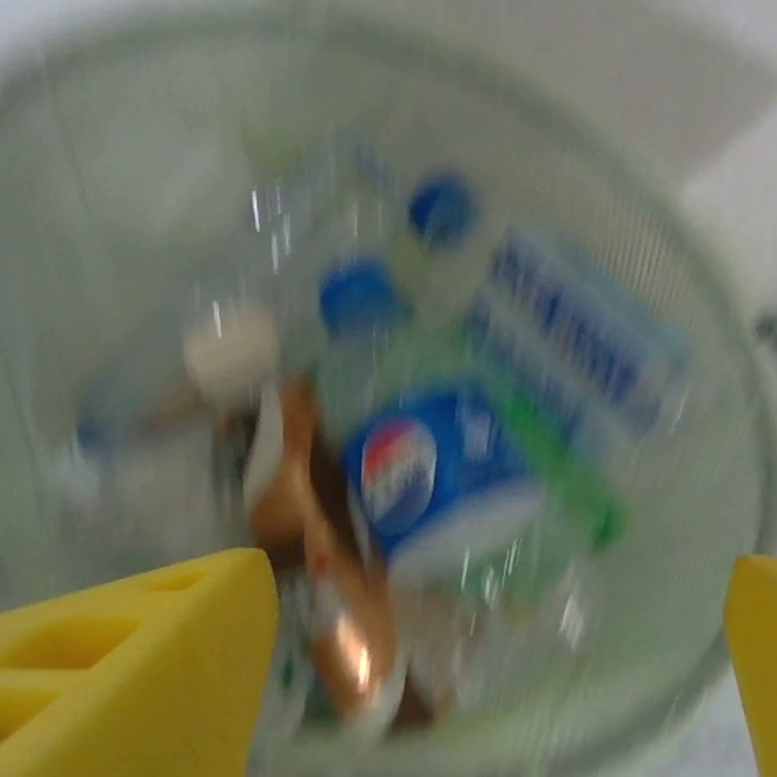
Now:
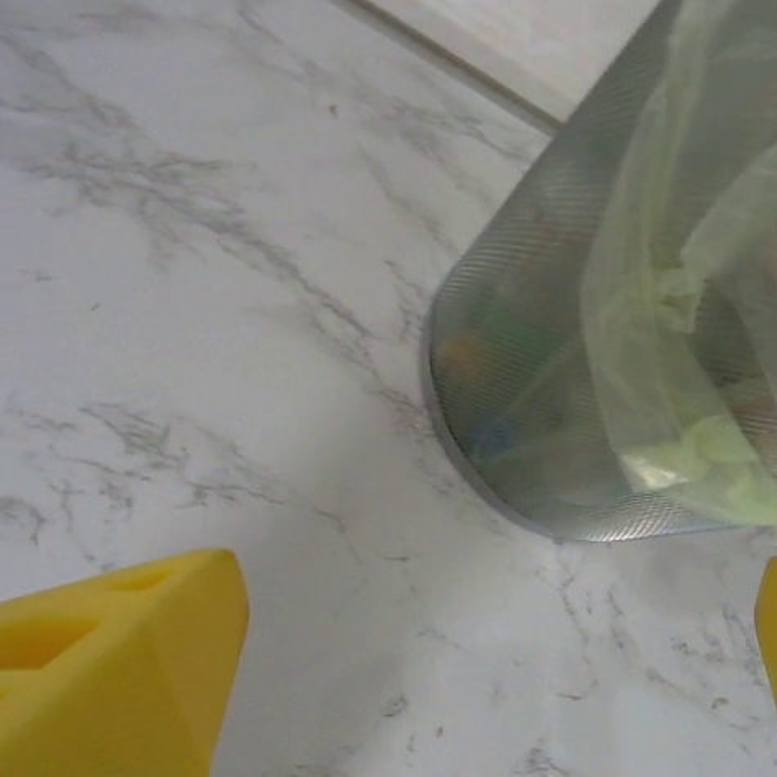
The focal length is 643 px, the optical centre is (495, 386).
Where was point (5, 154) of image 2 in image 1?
out of view
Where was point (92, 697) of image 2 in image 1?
on the gripper
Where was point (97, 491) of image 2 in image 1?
out of view
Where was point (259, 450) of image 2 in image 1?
out of view
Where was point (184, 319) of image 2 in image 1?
out of view
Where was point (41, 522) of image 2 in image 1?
out of view
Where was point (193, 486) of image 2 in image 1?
out of view
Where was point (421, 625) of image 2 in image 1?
out of view
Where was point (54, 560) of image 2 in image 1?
out of view
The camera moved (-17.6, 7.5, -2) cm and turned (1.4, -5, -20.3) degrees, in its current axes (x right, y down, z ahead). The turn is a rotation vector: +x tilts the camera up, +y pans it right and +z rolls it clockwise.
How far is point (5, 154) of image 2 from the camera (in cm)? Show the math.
Match in image 1: out of view, so can't triangulate
Depth by eye ≈ 30.8 cm
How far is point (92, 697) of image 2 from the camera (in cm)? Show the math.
Match in image 1: it moves with the camera, so can't triangulate
Depth by eye ≈ 6.2 cm
